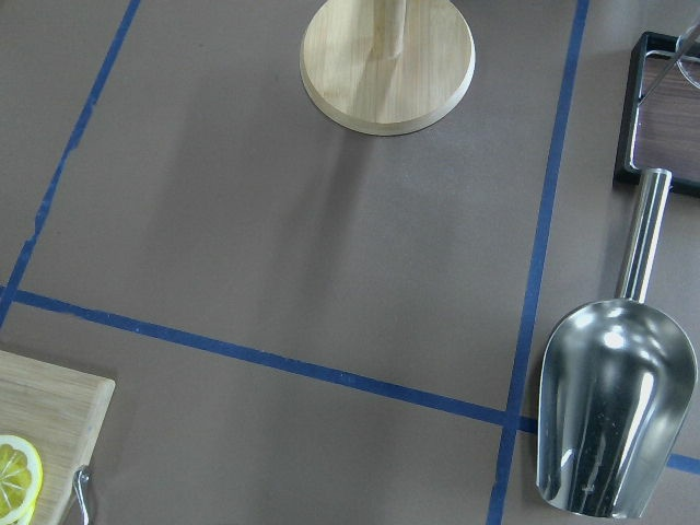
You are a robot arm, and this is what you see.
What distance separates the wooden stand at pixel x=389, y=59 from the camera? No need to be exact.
17 inches

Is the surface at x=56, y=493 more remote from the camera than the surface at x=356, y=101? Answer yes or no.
no

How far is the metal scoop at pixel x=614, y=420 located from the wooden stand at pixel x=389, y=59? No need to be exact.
13 inches

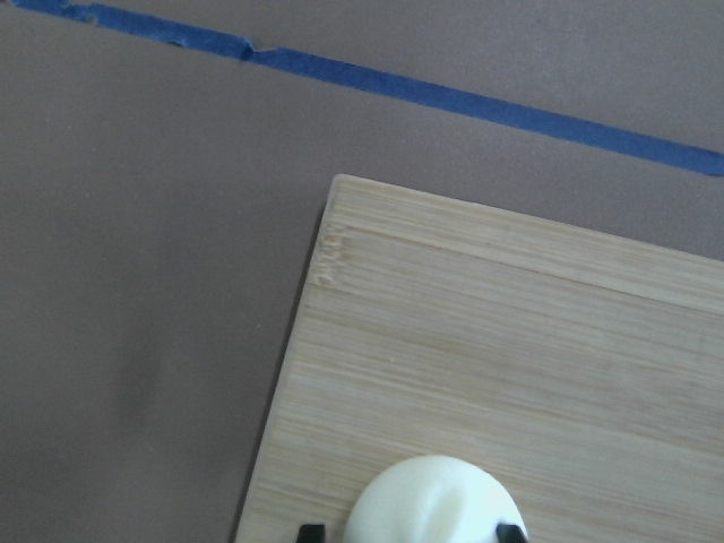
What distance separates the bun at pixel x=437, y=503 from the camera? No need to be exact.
6 inches

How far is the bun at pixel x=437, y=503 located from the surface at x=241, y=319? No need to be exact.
4 inches

